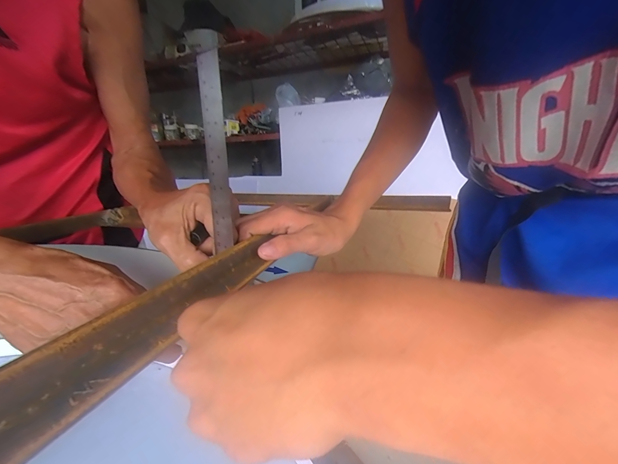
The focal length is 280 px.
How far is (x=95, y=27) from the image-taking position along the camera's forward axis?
35.7cm

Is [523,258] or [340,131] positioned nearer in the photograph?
[523,258]

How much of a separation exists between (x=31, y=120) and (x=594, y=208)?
707 mm

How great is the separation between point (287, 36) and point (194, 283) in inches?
51.53

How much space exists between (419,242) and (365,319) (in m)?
1.041

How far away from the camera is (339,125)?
3.940 feet

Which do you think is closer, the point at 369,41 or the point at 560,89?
the point at 560,89

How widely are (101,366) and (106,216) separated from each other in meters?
0.409

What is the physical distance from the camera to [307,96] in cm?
143.8

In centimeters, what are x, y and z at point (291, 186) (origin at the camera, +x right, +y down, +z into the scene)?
(-8.1, -20.8, 125.3)

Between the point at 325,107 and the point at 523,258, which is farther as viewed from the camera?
the point at 325,107

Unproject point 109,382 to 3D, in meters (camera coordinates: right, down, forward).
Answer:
(-0.086, 0.065, 0.118)

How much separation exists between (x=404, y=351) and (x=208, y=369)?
0.080 m

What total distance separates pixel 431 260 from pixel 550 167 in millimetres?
852

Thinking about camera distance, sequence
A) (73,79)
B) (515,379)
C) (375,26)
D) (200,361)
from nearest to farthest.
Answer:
(515,379) < (200,361) < (73,79) < (375,26)

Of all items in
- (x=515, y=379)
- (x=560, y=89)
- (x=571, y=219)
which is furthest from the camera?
(x=571, y=219)

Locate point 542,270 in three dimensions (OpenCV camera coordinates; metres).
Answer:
(0.276, 0.046, 0.327)

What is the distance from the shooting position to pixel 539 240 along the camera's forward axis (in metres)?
0.336

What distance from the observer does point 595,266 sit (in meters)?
0.299

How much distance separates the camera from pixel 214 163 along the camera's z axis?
230mm

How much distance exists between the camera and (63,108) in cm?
38.2

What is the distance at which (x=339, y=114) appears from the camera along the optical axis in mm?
1209

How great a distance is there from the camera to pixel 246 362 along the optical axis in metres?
0.105
